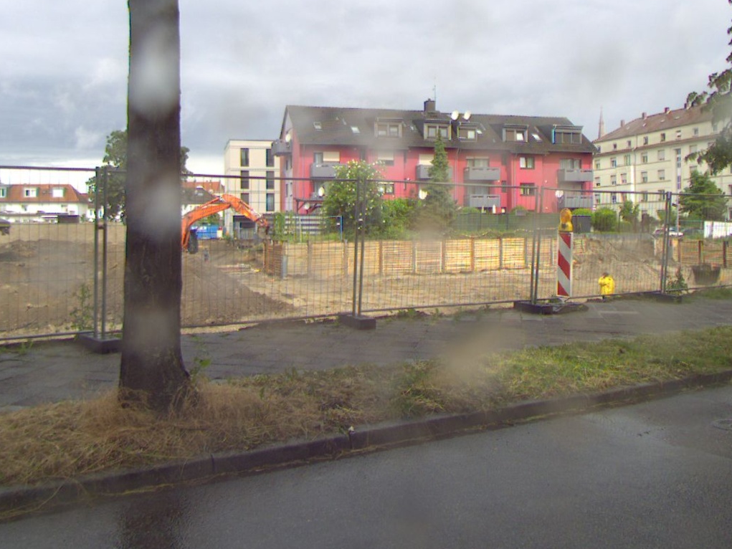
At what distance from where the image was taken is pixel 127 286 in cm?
477

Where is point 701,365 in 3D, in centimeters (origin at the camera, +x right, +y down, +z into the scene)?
(346, 88, 763)

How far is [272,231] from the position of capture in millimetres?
57061

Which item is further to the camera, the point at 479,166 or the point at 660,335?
the point at 479,166

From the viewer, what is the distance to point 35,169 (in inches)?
293

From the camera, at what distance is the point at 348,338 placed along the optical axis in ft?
27.8

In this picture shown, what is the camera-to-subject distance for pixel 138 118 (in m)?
4.68

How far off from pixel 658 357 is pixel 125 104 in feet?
19.4

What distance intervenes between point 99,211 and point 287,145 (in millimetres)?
65720

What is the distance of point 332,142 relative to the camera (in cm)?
6986

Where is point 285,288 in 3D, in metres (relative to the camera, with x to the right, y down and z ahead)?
(-4.22, 0.69, 36.82)

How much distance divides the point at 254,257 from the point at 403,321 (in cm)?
4740

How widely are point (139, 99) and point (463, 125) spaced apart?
7292cm

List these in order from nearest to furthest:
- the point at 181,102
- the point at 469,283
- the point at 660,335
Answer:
the point at 181,102 < the point at 660,335 < the point at 469,283

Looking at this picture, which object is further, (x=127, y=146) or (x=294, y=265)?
(x=294, y=265)

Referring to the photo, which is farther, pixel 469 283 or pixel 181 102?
pixel 469 283

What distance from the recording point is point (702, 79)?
1395 centimetres

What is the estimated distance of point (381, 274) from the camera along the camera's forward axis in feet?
146

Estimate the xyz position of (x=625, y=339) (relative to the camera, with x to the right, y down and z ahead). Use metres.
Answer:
(2.99, 0.71, 8.45)

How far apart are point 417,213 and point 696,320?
4846 cm

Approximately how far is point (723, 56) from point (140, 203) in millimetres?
13751

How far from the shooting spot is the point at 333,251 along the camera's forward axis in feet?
164

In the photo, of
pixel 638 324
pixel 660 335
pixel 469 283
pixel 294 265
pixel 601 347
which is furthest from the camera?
pixel 294 265
